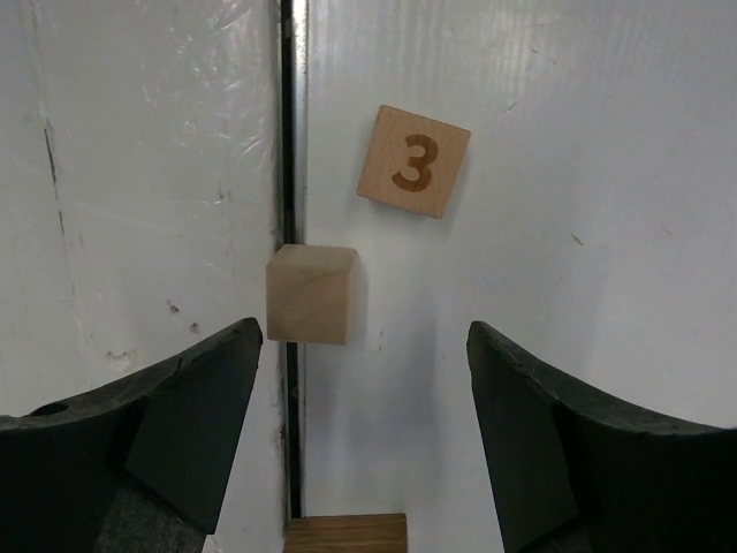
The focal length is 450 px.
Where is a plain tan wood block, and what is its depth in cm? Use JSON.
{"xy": [311, 279], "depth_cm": 15.8}
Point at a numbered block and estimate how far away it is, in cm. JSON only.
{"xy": [416, 154], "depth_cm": 14.4}
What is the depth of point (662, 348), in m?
0.193
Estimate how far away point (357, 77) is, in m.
0.165
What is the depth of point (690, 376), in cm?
19.7
